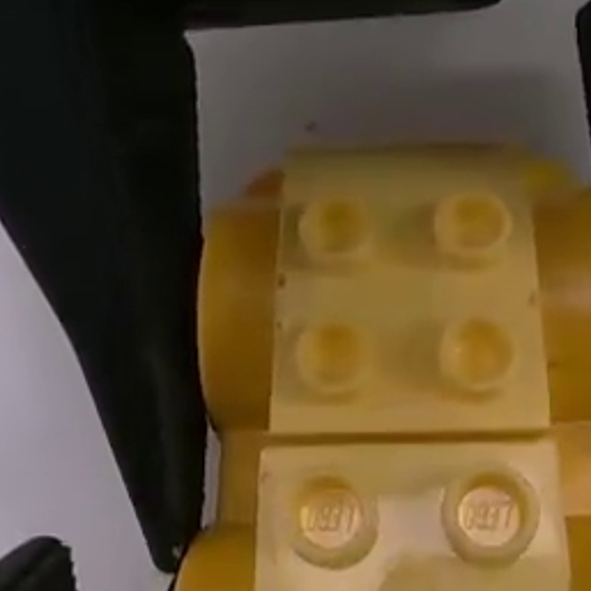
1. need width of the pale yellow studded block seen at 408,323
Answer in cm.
Approximately 3.1 centimetres.
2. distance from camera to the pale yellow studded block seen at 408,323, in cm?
Roughly 10.5 centimetres.
